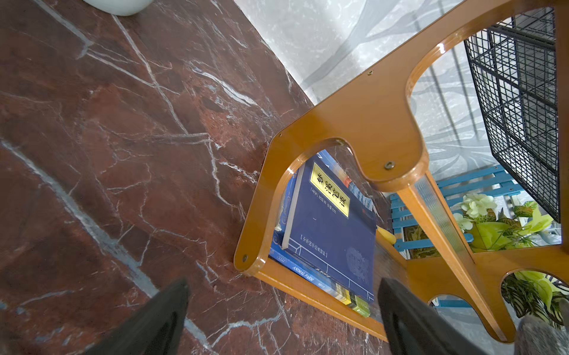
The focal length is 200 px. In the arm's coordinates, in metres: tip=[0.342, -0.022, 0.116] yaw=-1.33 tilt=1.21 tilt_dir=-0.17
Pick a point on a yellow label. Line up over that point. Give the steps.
Yellow label: at (321, 180)
Spot straight below the gripper: (186, 297)
Gap right in the image ≈ 0.124 m
Gap up in the image ≈ 0.130 m
Image right, in the arm's axes = (cos(yaw), sin(yaw)) = (cos(-1.33), sin(-1.33)) = (0.238, -0.971)
Image up, in the arm's axes = (-sin(yaw), cos(yaw)) = (0.971, 0.238)
Move = gap right × image right + gap up × image up = 0.124 × (0.238, -0.971) + 0.130 × (0.971, 0.238) = (0.156, -0.089) m
Goal = tip + move = (0.342, -0.022) + (0.156, -0.089) = (0.498, -0.111) m
Distance to move = √(0.156² + (-0.089)²) = 0.180 m
Lined up before moving (within 0.02 m)? 0.180 ≥ 0.02, so no
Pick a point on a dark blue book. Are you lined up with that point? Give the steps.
Dark blue book: at (329, 237)
Spot straight below the gripper: (186, 297)
Gap right in the image ≈ 0.139 m
Gap up in the image ≈ 0.063 m
Image right, in the arm's axes = (cos(yaw), sin(yaw)) = (cos(-1.33), sin(-1.33)) = (0.238, -0.971)
Image up, in the arm's axes = (-sin(yaw), cos(yaw)) = (0.971, 0.238)
Move = gap right × image right + gap up × image up = 0.139 × (0.238, -0.971) + 0.063 × (0.971, 0.238) = (0.094, -0.120) m
Goal = tip + move = (0.342, -0.022) + (0.094, -0.120) = (0.436, -0.142) m
Distance to move = √(0.094² + (-0.120)²) = 0.152 m
Lined up (within 0.02 m)? 0.152 ≥ 0.02, so no
